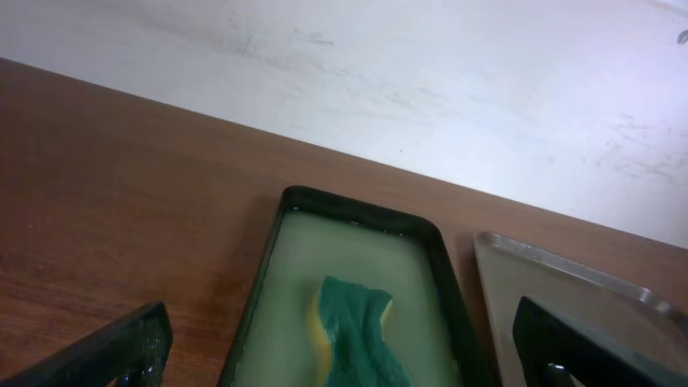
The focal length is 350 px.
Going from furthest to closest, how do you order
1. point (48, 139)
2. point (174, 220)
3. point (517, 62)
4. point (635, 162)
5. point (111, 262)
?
point (635, 162)
point (517, 62)
point (48, 139)
point (174, 220)
point (111, 262)

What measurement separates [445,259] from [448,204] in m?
0.213

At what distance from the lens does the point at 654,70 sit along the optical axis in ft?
1.857

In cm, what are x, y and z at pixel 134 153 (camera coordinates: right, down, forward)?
(-26.3, -5.2, 43.3)

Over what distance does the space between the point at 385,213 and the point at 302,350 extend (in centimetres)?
20.2

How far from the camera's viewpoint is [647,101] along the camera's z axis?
0.589 meters

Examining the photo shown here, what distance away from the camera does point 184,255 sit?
31.8 cm

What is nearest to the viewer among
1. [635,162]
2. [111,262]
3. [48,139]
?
[111,262]

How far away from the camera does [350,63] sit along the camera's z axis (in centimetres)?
57.2

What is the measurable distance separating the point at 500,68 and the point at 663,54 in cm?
25.7

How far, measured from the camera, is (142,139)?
0.466m

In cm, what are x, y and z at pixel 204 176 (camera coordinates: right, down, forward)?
(-17.5, -2.2, 43.6)

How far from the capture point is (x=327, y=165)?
0.566 metres

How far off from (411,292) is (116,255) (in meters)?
0.276

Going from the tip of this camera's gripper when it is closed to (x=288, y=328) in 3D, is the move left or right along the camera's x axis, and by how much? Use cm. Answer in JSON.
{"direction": "left", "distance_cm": 4.5}

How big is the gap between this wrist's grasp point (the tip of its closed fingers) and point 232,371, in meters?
0.180

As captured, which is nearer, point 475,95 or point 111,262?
point 111,262

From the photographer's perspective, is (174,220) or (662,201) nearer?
(174,220)

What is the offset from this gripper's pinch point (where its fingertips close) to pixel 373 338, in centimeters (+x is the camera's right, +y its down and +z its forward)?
(2.3, 7.6, 17.0)

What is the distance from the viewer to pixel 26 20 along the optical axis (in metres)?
0.549

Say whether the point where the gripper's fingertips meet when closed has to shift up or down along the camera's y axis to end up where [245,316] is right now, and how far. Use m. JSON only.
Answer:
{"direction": "down", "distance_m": 0.058}

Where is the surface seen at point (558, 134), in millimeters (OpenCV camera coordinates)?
(382, -107, 621)

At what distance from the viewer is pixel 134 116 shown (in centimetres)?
51.6

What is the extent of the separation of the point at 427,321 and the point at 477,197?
1.200 feet

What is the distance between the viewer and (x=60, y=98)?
1.631 feet

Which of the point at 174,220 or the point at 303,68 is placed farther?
the point at 303,68

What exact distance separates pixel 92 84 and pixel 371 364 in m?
0.616
